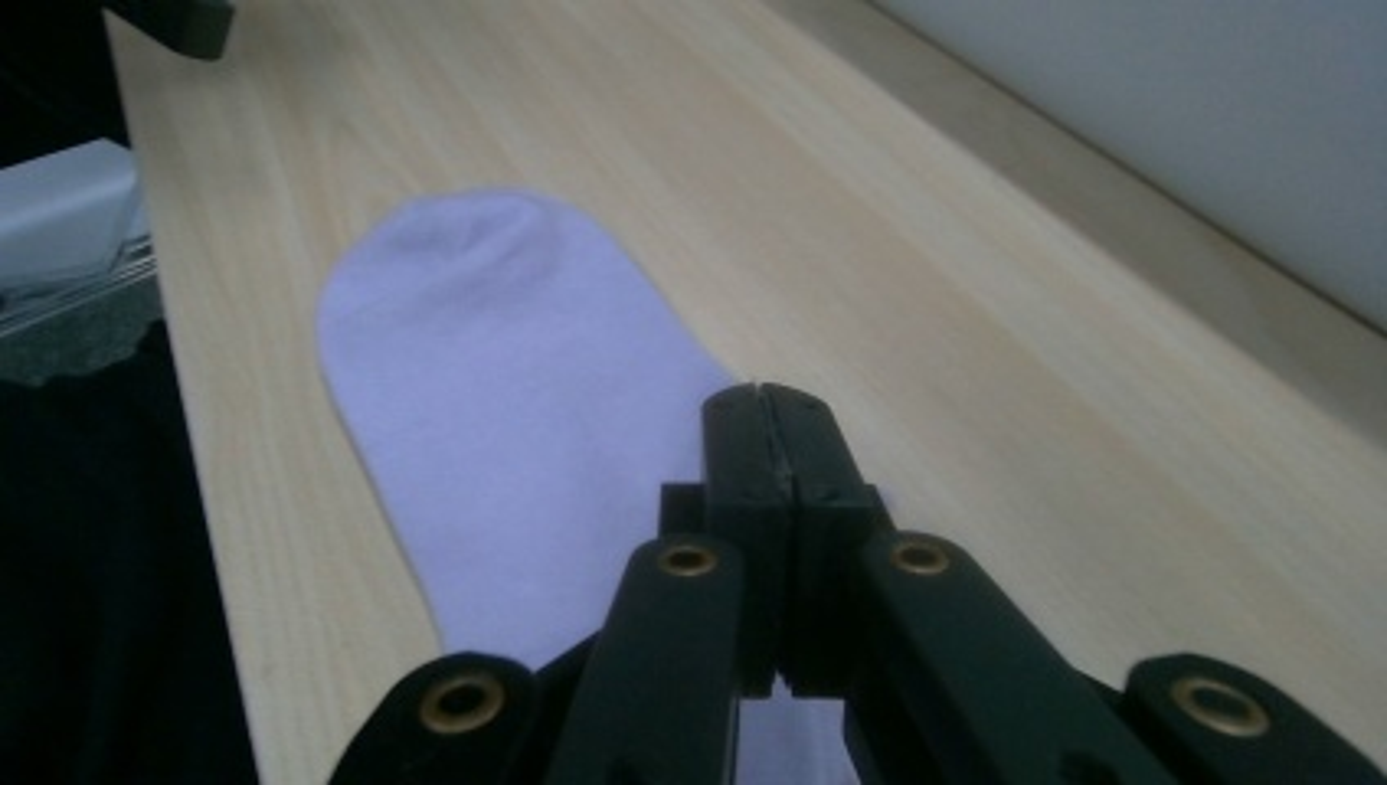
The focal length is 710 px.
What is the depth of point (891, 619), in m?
0.060
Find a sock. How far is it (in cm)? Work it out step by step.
Position in the image: (492, 426)
Endpoints: (386, 509), (653, 288)
Apparent size = √((653 − 386)² + (509 − 288)²) = 347 px
True size ≈ 8.8 cm
Distance = focal length × true size ÷ apparent size = 710 × 8.8 ÷ 347 = 18.0 cm
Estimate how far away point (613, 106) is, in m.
0.243
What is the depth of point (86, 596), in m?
0.237
